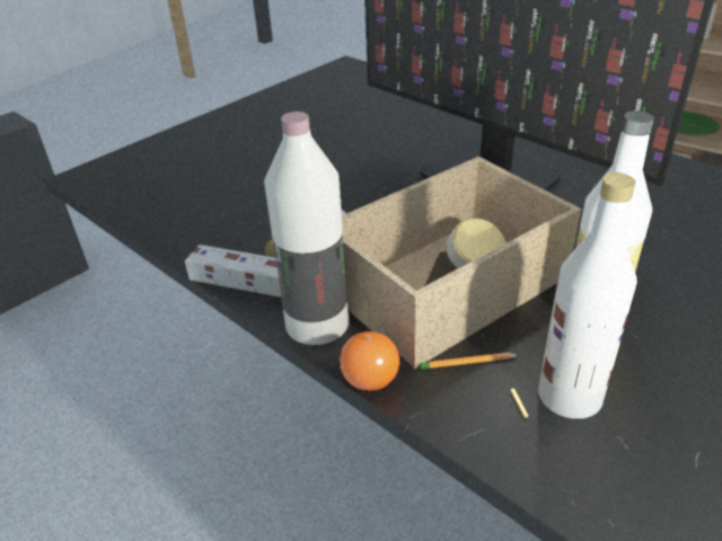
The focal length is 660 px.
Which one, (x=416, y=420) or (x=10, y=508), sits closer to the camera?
(x=416, y=420)

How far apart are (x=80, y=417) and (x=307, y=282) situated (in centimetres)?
112.5

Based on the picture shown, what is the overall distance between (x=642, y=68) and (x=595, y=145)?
0.14m

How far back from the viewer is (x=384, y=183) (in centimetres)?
122.5

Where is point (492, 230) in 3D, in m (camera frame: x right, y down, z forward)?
(0.196, -0.060, 0.981)

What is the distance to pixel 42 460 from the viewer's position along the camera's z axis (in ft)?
5.17

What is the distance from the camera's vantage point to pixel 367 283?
2.840 feet

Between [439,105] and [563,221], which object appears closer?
[563,221]

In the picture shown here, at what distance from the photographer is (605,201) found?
62.9 centimetres

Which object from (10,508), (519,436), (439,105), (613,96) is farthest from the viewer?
(10,508)

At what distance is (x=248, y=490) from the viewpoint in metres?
1.49

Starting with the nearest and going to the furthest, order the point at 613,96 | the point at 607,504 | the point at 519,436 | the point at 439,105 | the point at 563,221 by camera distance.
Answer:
the point at 607,504, the point at 519,436, the point at 563,221, the point at 613,96, the point at 439,105

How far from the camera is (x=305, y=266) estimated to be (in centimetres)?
81.1

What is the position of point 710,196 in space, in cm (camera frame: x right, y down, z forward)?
(60.7, -12.9, 114.5)

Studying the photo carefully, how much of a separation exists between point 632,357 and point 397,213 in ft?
1.24

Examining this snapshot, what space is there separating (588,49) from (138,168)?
857 millimetres

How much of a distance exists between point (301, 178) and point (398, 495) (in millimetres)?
949

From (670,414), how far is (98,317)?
1.67 m

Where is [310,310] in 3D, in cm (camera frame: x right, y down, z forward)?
(-6.5, 5.2, 85.5)

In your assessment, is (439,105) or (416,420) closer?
(416,420)

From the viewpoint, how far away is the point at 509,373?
0.84 metres

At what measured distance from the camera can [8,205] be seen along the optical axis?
1886 millimetres

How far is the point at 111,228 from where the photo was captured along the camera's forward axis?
1154mm
